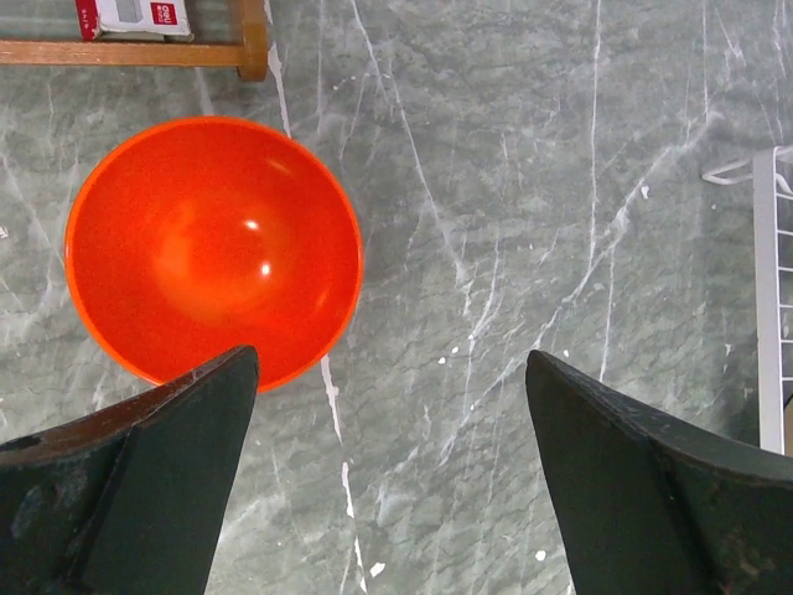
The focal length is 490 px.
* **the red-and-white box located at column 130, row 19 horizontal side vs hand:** left
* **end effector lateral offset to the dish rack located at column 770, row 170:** right: 25.8 centimeters
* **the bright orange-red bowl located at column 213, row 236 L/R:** left
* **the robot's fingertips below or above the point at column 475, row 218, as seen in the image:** below
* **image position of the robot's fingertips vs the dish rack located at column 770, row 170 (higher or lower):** lower
